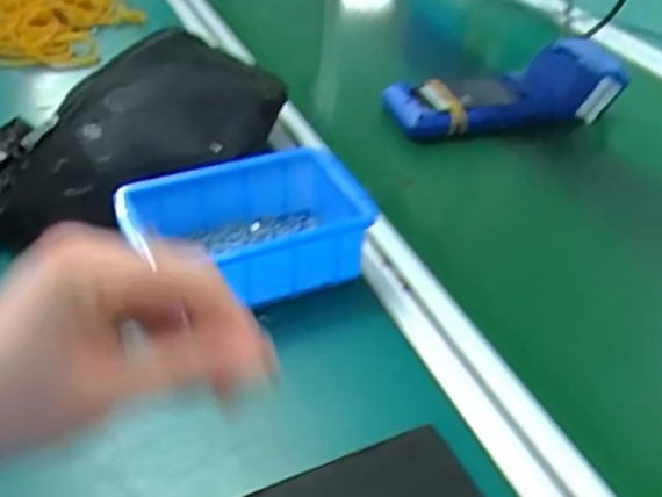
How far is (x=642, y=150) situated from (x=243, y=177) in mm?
731

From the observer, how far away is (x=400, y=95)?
2.247 feet

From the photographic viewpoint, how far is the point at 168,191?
46.2 cm

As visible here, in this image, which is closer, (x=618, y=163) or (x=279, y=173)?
(x=279, y=173)

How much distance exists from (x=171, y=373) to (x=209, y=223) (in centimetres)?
25.4

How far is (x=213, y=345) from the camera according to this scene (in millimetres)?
241

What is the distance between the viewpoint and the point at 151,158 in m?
0.48

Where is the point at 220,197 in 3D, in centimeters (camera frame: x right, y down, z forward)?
(-7.7, -3.5, 49.0)

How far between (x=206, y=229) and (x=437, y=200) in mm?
645

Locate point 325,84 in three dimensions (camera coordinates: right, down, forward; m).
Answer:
(-0.015, -0.467, 2.000)

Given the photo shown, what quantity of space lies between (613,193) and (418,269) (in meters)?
0.64

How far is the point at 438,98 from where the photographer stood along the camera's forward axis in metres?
0.66

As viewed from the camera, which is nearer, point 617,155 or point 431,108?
point 431,108

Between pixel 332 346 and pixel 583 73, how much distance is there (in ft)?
1.29

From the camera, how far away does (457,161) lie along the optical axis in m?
1.02

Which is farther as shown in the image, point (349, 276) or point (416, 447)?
point (349, 276)

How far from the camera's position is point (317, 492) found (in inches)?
13.10

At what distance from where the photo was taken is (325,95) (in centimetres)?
205.3

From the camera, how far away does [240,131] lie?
1.785 ft

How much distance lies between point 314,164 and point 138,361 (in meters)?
0.28

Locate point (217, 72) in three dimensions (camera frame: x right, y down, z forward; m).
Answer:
(-0.086, -0.134, 0.534)

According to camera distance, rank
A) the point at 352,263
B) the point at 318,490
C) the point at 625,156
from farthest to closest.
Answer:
the point at 625,156, the point at 352,263, the point at 318,490

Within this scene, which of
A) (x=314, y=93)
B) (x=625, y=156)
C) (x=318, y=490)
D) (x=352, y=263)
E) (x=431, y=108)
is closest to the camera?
(x=318, y=490)
